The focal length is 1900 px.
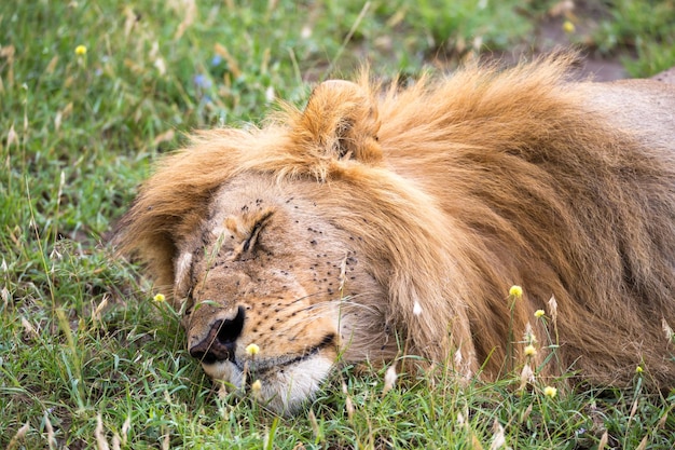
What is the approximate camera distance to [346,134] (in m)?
7.33

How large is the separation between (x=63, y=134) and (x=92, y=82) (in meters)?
0.96

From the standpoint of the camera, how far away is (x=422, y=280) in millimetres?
6863

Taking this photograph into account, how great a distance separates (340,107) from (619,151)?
3.67 ft

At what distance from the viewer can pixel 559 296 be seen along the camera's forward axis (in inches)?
288

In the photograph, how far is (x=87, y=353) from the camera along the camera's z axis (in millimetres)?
7617

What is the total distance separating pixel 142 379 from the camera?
23.4 ft

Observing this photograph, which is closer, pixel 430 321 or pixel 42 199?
pixel 430 321

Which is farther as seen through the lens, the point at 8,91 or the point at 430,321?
the point at 8,91

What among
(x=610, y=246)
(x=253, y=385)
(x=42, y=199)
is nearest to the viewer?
(x=253, y=385)

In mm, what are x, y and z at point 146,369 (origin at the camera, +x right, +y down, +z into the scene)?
(-734, 554, 7281)

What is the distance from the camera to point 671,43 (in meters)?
14.0

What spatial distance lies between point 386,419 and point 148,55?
5910 millimetres

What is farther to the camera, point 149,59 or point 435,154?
point 149,59

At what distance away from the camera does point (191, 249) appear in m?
7.45

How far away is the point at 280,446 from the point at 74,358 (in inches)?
35.3

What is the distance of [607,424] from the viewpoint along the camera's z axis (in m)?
6.98

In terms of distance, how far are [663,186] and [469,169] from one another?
30.0 inches

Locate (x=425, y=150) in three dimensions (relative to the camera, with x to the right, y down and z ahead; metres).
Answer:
(0.35, -0.30, 7.61)

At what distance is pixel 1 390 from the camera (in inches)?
276

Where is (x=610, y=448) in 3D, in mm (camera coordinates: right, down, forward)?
(967, 790, 6719)

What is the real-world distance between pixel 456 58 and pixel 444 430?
730 cm

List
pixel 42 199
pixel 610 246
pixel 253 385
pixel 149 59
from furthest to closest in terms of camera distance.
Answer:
pixel 149 59
pixel 42 199
pixel 610 246
pixel 253 385
